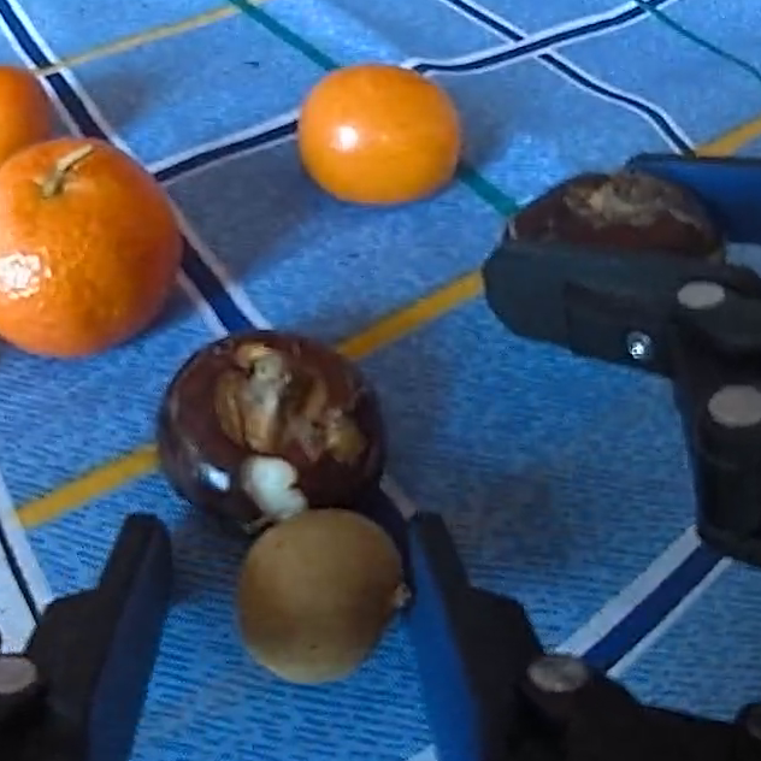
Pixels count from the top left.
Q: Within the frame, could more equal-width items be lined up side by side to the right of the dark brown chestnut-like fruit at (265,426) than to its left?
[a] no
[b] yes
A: [b] yes
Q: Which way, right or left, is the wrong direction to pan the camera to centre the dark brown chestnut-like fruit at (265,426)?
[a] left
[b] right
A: [b] right
